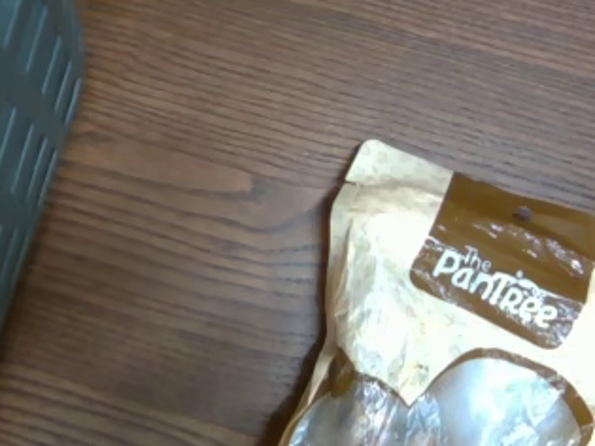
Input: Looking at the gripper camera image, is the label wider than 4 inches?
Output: no
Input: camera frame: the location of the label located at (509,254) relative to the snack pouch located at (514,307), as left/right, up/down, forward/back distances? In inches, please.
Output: left: 0.0 inches, up: 0.9 inches, forward: 0.1 inches
